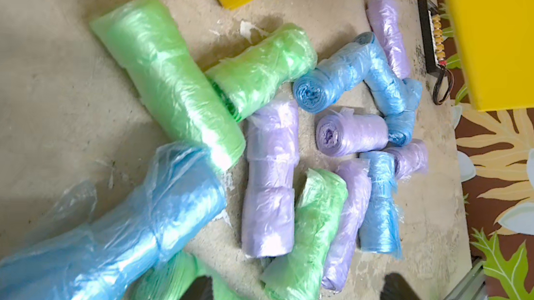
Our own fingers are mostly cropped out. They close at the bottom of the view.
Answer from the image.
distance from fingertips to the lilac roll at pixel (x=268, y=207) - 12.9 cm
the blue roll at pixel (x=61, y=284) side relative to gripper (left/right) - left
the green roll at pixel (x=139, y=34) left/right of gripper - left
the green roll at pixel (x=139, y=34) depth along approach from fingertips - 10.4 cm
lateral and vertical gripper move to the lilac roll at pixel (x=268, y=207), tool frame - 2.3 cm to the left, then 6.8 cm down
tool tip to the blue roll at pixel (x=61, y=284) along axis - 2.2 cm
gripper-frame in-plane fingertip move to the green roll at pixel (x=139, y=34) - 8.4 cm to the left, then 4.4 cm up
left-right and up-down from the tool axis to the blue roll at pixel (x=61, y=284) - 9.4 cm to the left, then 2.6 cm down
